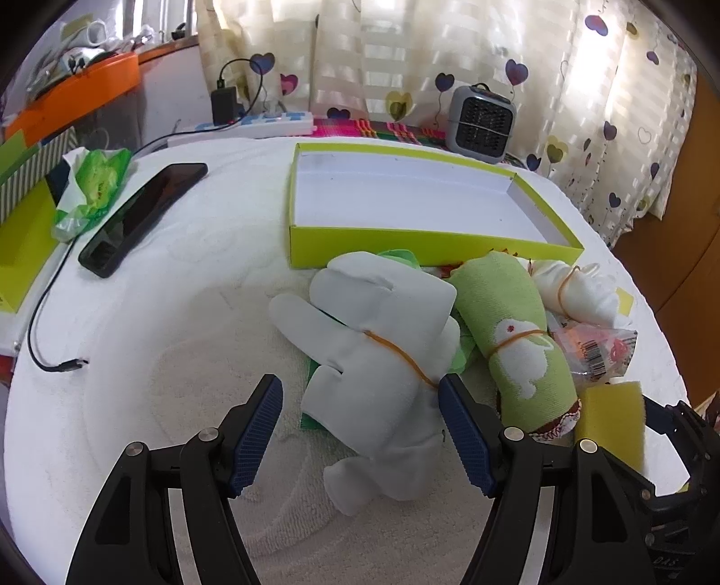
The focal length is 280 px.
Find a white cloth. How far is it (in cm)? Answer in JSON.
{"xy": [366, 394], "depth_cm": 11.0}
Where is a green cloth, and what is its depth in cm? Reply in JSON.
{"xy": [498, 301], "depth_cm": 13.5}
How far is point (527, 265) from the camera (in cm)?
20.2
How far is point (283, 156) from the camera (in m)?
0.298
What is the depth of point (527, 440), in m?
0.066
